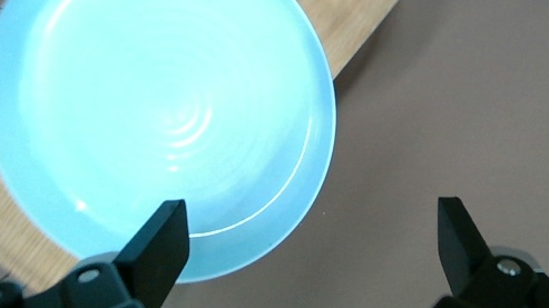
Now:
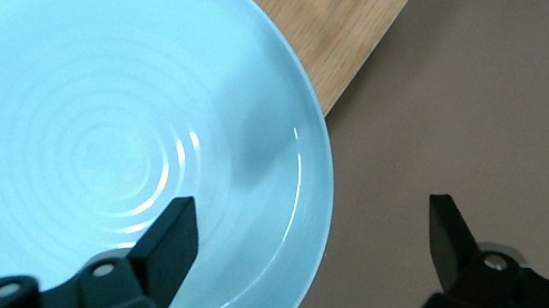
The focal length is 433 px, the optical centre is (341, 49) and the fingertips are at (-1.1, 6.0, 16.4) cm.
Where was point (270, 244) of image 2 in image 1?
[274, 188]
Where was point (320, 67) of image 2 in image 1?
[331, 42]
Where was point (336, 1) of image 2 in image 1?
out of view
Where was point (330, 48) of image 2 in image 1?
[339, 28]
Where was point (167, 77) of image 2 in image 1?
[217, 43]
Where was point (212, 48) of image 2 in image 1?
[252, 23]
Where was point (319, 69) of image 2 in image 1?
[330, 44]
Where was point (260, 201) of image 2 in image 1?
[276, 151]
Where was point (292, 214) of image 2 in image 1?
[295, 168]
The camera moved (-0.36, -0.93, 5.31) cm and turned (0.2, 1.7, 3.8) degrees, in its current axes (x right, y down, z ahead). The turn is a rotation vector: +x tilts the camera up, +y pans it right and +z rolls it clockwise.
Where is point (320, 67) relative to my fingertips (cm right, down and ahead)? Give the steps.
In image 1: (331, 42)
Lens distortion: small
Without the rotation = (331, 42) rotated by (-0.2, -1.7, -3.8) degrees = (318, 45)
Shift in y = 45 - 67 = -22 px
Pixels from centre = 45 - 49 = -4 px
Depth = (focal length × move down - pixels from centre × move ahead) / shift = (433 × (-0.93) - (-4) × 5.31) / (-22) = (-402.69 - (-21.24)) / (-22) = -381.45 / (-22) = 17.3 cm
Right of the camera = (x - centre x) × depth / focal length = (320 - 341) × 17.3 / 433 = -0.8 cm
Down from the camera = (y - centre y) × depth / focal length = (67 - 49) × 17.3 / 433 = 0.7 cm
From the fingertips = (right, down, depth) - fingertips = (-0.8, 0.7, 17.3) - (-1.1, 6.0, 16.4) = (0.3, -5.3, 0.9) cm
Between the fingers? no
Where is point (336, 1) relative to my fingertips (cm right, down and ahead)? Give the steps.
In image 1: out of view, so can't triangulate
Depth by eye ≈ 16.5 cm
Right of the camera = (x - centre x) × depth / focal length = (336 - 341) × 16.5 / 433 = -0.2 cm
Down from the camera = (y - centre y) × depth / focal length = (1 - 49) × 16.5 / 433 = -1.8 cm
From the fingertips = (right, down, depth) - fingertips = (-0.2, -1.8, 16.5) - (-1.1, 6.0, 16.4) = (0.9, -7.8, 0.1) cm
Between the fingers? no
